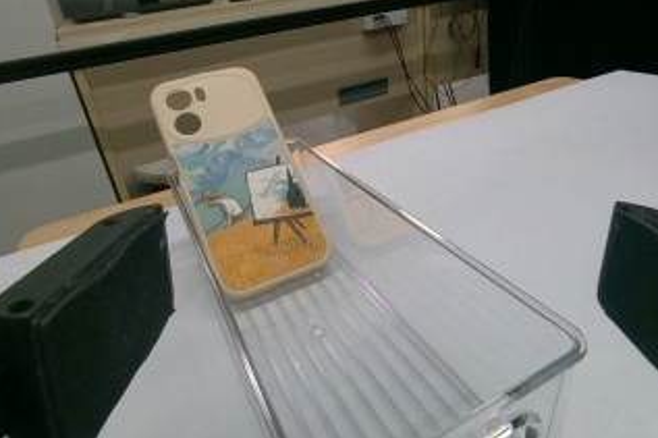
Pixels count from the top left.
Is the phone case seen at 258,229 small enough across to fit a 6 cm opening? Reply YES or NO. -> NO
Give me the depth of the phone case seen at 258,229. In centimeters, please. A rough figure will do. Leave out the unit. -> 30
